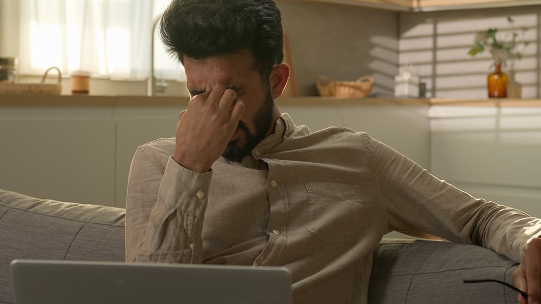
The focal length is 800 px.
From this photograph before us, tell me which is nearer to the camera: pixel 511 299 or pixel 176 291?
pixel 176 291

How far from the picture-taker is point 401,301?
1.48 meters

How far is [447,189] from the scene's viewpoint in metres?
1.63

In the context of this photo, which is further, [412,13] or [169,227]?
[412,13]

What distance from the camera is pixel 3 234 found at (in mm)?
1869

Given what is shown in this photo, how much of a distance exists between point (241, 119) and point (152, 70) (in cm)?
237

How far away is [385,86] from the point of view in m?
5.94

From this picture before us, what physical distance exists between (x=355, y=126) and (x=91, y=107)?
179 centimetres

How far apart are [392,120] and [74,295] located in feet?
13.2

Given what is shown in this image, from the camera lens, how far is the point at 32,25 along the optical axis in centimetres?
388

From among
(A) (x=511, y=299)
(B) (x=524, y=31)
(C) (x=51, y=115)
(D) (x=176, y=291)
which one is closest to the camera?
(D) (x=176, y=291)

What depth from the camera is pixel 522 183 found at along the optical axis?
4797mm

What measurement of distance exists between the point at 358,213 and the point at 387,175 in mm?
117

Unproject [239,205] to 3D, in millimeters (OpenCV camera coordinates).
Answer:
(-60, 104, 1565)

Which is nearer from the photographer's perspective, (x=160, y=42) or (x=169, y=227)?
(x=169, y=227)

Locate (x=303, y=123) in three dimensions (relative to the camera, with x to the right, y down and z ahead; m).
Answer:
(0.18, -0.15, 4.33)

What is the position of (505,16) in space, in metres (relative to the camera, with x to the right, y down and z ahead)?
(1.61, -0.94, 5.53)

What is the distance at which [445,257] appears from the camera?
149 centimetres

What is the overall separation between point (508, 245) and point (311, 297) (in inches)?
14.5

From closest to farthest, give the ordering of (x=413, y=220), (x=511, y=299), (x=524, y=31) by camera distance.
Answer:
(x=511, y=299) < (x=413, y=220) < (x=524, y=31)

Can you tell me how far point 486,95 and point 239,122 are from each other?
4.38m

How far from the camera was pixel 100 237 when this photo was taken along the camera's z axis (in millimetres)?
1772

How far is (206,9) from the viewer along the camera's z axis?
5.33 feet
